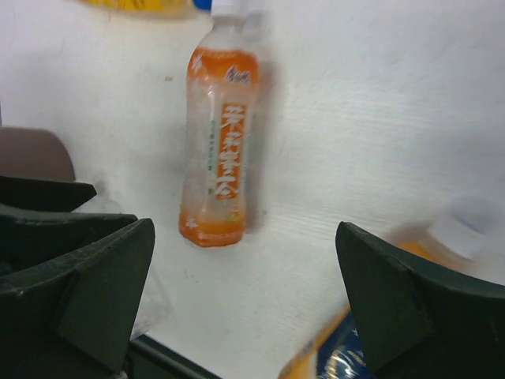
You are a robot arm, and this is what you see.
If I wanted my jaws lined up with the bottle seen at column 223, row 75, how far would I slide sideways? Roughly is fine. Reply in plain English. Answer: With respect to the gripper tips, the lateral displacement of the bottle seen at column 223, row 75 is 2 centimeters to the left.
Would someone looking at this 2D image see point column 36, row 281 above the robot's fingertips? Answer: No.
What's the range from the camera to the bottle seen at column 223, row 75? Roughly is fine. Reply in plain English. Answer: The image puts the bottle seen at column 223, row 75 at a depth of 25 centimeters.
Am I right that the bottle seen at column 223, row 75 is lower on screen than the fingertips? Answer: No.
